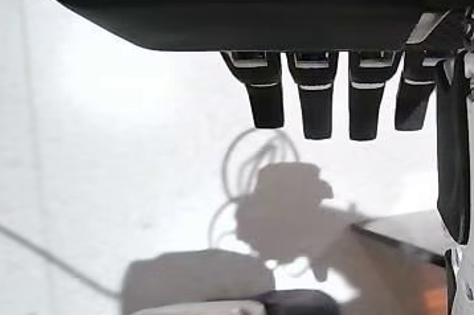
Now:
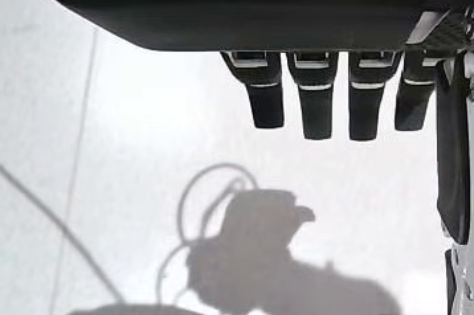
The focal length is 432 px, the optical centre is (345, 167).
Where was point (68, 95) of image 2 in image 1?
[11, 80]
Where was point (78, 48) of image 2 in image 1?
[9, 31]
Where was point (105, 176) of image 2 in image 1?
[66, 149]
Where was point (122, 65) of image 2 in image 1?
[56, 40]
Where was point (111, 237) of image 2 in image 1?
[86, 203]
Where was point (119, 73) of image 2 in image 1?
[55, 48]
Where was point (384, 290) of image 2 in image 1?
[352, 203]
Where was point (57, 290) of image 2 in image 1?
[49, 258]
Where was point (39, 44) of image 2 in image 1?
out of view
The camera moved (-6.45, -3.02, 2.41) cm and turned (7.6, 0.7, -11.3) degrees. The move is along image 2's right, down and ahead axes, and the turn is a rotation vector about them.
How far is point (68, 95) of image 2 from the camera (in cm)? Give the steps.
Same point in image 1: (11, 80)
Lens distortion: small
Without the rotation = (11, 80) rotated by (-7.6, -0.7, 11.3) degrees = (29, 75)
Parallax in x = 29 - 68 = -39 px
Pixels from centre = 29 - 345 = -316 px
Depth = (focal length * move right - pixels from centre * move ahead) / parallax = (432 * (-6.45) - (-316) * 2.41) / (-39) = (-2786.4 - (-761.56)) / (-39) = -2024.84 / (-39) = 51.9 cm
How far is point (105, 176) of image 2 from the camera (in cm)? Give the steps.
Same point in image 1: (66, 149)
Lens distortion: small
Without the rotation = (66, 149) rotated by (-7.6, -0.7, 11.3) degrees = (63, 151)
Parallax in x = 63 - 105 = -42 px
Pixels from centre = 63 - 345 = -282 px
Depth = (focal length * move right - pixels from centre * move ahead) / parallax = (432 * (-6.45) - (-282) * 2.41) / (-42) = (-2786.4 - (-679.62)) / (-42) = -2106.78 / (-42) = 50.2 cm
